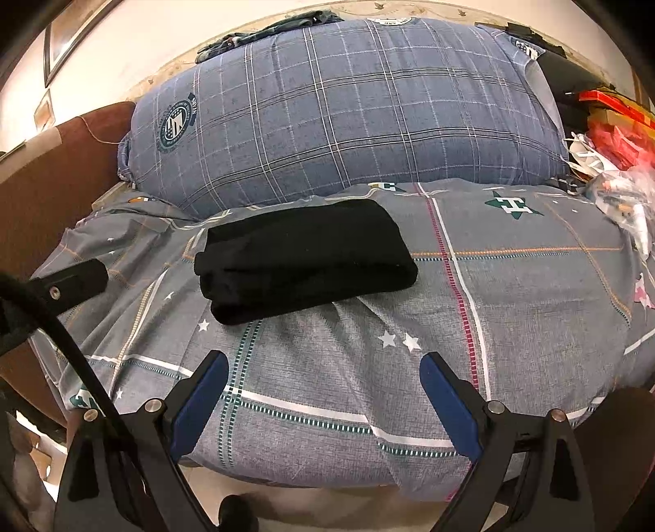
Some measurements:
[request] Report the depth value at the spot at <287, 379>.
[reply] About 20.8 cm.
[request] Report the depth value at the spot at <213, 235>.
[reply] About 28.6 cm.
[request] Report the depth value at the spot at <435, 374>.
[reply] About 9.6 cm.
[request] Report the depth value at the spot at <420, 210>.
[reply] About 34.8 cm.
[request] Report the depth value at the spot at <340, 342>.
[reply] About 21.9 cm.
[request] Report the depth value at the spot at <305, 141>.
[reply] About 48.5 cm.
